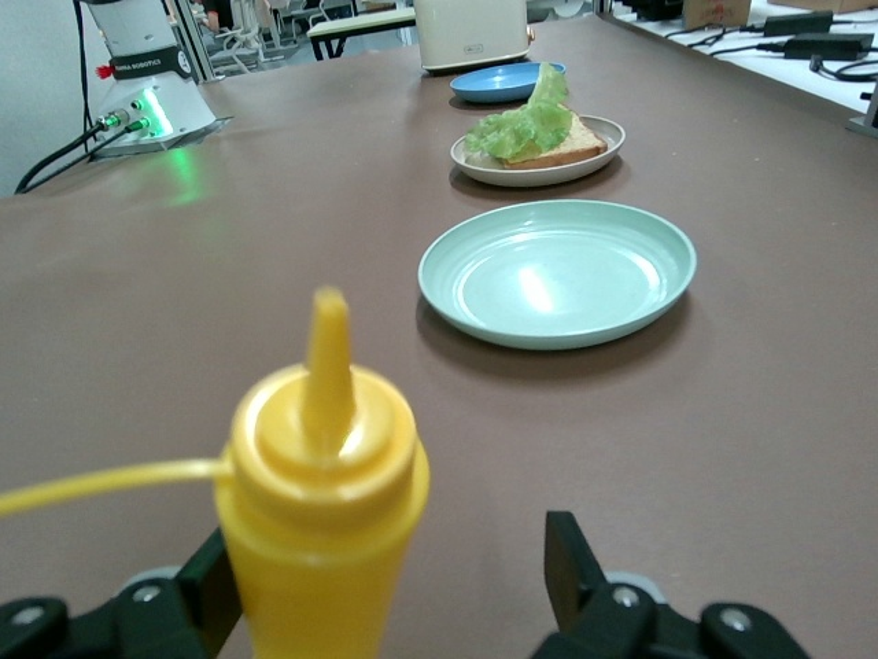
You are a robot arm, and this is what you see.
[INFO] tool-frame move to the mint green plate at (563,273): Right by 11 centimetres / up by 8 centimetres / forward by 25 centimetres
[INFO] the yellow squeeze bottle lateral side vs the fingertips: Left
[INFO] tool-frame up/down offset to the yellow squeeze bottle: Up by 3 centimetres
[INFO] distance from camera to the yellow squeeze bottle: 10 centimetres
